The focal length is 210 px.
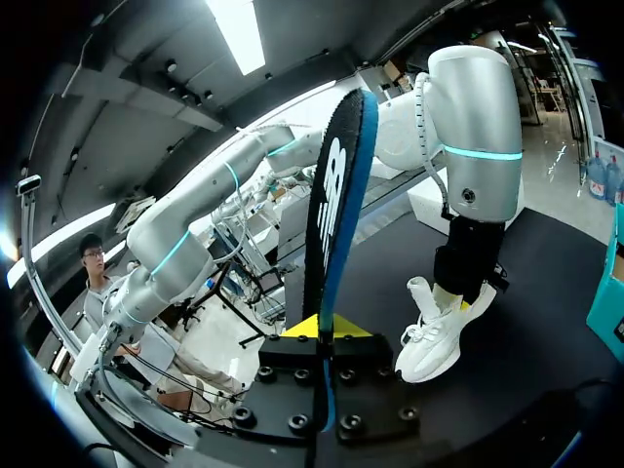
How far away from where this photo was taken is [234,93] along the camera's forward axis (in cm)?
323.9

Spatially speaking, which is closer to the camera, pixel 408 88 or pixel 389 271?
pixel 389 271

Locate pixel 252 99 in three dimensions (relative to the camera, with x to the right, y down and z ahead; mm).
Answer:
(-1706, -3189, 3642)

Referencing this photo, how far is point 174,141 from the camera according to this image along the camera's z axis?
3.31 meters

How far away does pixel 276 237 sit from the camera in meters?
2.66

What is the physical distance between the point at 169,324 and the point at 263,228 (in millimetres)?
3334

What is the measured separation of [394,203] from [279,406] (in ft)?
3.69

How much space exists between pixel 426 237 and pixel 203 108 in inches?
160.32

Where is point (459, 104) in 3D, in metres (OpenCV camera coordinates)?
(0.125, -0.127, 0.131)

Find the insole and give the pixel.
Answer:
[336, 196]

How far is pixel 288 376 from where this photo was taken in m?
0.07

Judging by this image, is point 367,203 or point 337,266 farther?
point 367,203

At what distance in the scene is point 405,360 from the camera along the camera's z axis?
0.31 meters

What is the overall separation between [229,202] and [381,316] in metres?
1.64

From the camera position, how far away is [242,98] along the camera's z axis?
11.734 ft

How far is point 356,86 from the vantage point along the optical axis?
3.91 meters

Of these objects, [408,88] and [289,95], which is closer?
[408,88]

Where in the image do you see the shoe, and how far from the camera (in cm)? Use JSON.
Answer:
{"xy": [440, 336], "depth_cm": 28.6}

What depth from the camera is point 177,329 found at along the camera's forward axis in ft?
10.93
